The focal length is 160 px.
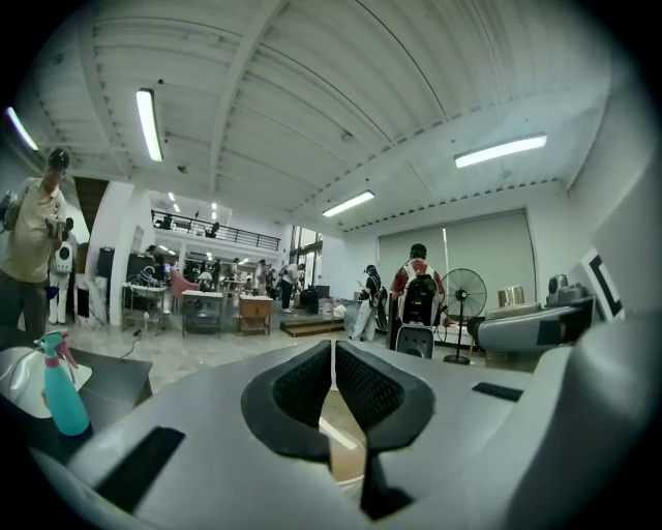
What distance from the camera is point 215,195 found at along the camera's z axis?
8.762 feet

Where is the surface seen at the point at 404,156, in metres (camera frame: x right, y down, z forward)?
(0.933, -1.359, 1.655)

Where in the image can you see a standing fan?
[464, 312]

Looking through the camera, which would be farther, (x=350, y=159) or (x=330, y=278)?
(x=330, y=278)

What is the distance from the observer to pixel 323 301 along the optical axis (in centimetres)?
437.5

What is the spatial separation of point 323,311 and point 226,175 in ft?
12.483

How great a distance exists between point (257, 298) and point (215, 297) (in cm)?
78.8

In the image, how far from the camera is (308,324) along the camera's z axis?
3.566 metres

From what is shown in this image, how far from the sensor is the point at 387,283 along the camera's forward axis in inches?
154.24

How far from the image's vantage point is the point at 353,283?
4547 mm

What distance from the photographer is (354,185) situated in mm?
2527

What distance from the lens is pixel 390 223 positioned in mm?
3832

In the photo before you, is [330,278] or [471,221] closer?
[471,221]

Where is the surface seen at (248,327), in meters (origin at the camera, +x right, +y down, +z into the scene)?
(-1.666, 1.294, 2.804)

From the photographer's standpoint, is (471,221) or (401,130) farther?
(471,221)

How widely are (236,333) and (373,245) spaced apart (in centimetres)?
388.7

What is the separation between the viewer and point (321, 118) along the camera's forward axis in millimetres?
1343

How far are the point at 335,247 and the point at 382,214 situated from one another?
2071mm
